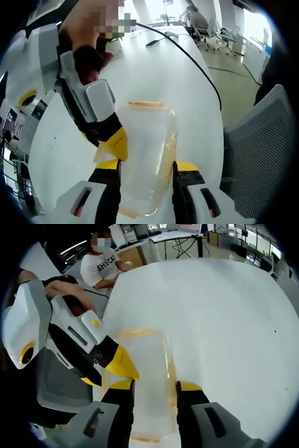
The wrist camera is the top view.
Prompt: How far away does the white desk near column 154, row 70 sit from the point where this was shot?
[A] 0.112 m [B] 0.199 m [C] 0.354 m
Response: C

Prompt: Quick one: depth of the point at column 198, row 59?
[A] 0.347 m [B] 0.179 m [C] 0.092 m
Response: A

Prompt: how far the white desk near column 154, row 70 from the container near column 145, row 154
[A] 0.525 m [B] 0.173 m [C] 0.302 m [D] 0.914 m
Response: C

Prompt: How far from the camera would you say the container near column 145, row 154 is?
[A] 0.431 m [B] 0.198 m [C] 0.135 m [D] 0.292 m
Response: B

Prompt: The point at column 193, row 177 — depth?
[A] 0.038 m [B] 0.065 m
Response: B

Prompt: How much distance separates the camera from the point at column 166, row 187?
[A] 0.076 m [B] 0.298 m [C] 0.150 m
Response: C

